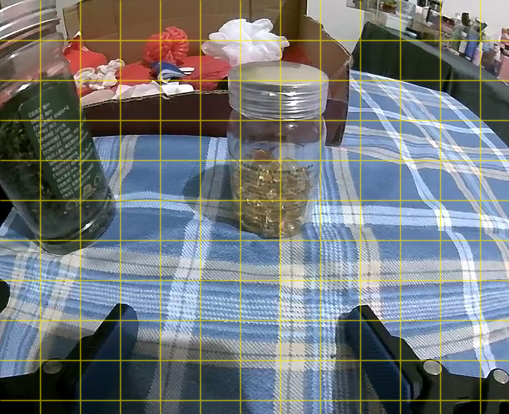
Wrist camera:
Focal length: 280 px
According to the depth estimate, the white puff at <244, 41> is 288 mm from the camera.
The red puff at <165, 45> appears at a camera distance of 313 mm.
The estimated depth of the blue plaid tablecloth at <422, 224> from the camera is 148 mm.
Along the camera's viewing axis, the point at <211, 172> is 175 mm out.
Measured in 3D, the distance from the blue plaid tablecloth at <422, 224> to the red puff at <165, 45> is 354 mm.
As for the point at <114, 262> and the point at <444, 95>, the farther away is the point at <444, 95>.
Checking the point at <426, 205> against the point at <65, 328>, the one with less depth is the point at <65, 328>.
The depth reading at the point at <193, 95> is 170 mm.
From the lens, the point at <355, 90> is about 310 mm away.
